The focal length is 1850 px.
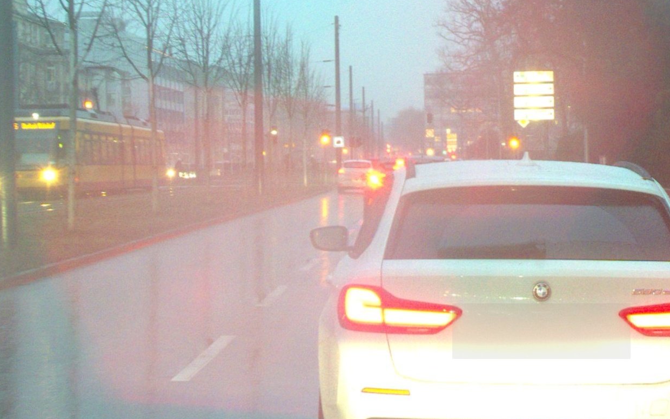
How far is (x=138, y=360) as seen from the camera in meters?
7.41

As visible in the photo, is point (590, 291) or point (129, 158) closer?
point (590, 291)

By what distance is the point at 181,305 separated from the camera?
7.12 metres

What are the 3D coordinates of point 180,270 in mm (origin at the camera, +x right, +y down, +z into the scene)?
(-581, 229, 6973)

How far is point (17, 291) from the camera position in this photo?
20.3m

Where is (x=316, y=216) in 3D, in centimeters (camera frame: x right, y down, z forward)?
(-7, 3, 717)

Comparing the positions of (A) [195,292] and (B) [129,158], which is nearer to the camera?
(A) [195,292]

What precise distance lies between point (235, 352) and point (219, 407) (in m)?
0.25

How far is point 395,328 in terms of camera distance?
7110 millimetres

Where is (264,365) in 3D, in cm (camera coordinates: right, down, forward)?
(-27, 59, 709)

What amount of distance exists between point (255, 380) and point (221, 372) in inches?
6.6

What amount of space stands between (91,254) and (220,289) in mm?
19177

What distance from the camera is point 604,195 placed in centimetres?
721

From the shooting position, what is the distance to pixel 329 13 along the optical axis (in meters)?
16.8

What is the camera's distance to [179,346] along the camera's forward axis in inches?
280

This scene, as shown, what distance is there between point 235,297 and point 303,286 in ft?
0.87

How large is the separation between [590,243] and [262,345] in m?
1.32

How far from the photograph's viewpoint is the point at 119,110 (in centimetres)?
1701

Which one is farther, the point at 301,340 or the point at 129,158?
the point at 129,158

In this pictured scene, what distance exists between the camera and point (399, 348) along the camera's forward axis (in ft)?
23.5

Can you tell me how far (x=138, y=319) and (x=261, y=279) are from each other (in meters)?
0.51
